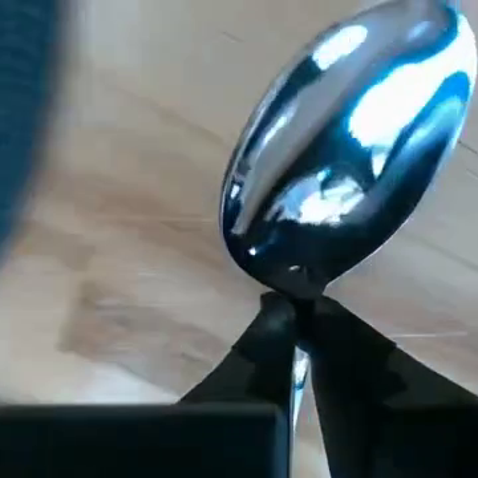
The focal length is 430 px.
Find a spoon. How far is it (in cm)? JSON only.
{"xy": [352, 132], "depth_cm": 9.0}
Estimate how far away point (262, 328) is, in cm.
8.2
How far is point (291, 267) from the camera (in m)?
0.104
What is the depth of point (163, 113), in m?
0.098
